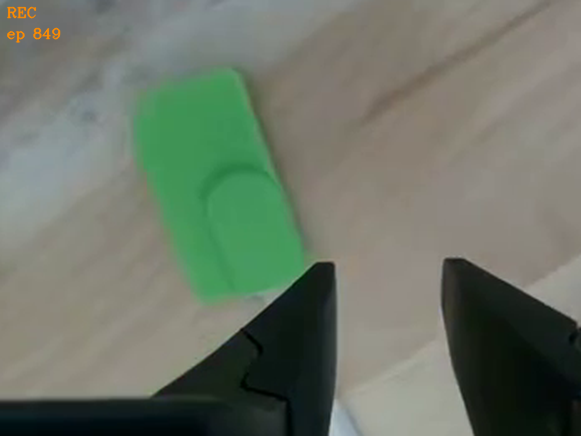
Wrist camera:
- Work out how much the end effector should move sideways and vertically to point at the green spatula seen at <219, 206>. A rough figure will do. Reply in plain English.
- That's 0.04 meters to the left and 0.00 meters up.
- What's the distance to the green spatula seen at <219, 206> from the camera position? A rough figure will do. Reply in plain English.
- I'd say 0.14 meters.
